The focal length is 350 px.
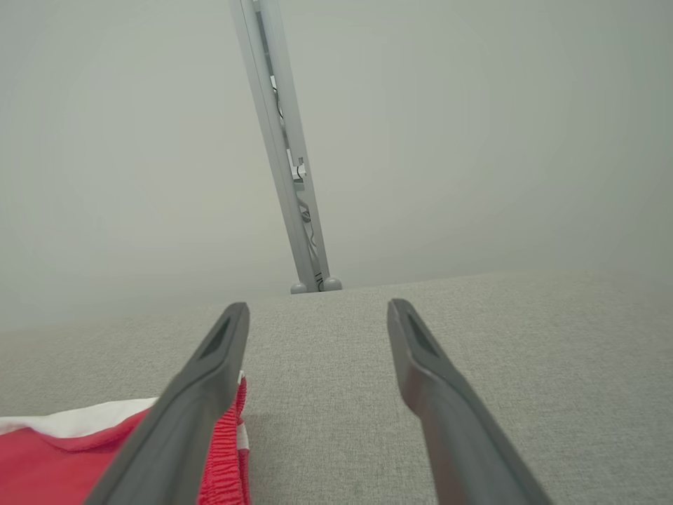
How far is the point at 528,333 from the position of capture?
0.315 metres

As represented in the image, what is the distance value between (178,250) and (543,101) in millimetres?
731

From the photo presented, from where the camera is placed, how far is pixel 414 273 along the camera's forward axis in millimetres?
722

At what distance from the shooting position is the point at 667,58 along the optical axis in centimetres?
54.9

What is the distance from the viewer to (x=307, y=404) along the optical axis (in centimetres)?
26.4

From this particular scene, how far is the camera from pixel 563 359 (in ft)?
0.920

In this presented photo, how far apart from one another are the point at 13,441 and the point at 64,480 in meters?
0.082

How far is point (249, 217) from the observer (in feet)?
2.280

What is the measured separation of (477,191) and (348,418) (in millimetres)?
524

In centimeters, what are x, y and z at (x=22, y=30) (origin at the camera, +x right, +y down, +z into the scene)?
(-56.1, -39.9, 58.4)

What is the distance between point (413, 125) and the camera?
61.7 cm

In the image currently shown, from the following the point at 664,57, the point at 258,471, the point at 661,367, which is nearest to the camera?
the point at 258,471

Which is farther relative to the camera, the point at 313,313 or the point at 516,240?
the point at 516,240

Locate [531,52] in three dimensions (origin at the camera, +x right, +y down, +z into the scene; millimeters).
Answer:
(298, -306, 565)

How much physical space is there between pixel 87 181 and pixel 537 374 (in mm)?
824

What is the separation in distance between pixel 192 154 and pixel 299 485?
0.615m

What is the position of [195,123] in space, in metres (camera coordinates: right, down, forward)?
(-0.260, -0.237, 0.634)

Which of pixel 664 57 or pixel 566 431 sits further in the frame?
pixel 664 57

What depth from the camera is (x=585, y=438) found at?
0.215 m

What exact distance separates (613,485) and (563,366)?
3.86 inches

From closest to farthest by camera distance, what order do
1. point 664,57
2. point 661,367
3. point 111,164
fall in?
1. point 661,367
2. point 664,57
3. point 111,164

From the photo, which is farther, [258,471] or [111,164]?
[111,164]

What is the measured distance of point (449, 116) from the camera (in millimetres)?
608
